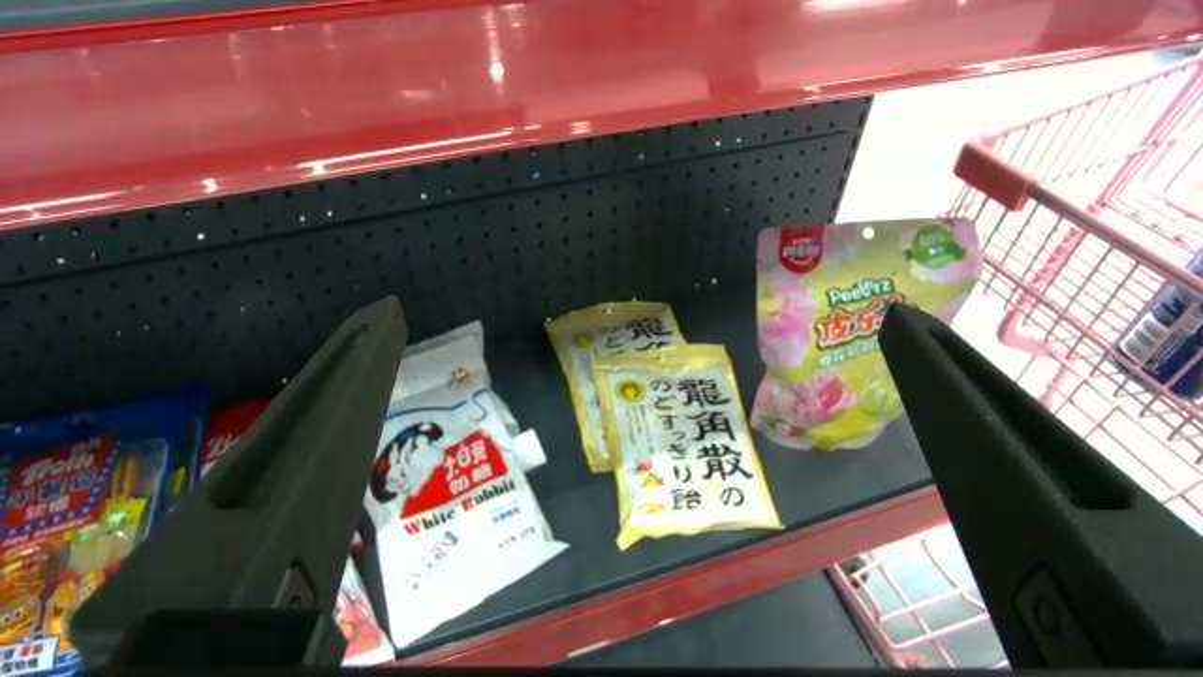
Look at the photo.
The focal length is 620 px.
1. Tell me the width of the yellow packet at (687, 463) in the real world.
around 12.0 centimetres
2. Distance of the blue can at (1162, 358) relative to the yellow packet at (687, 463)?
around 36.0 centimetres
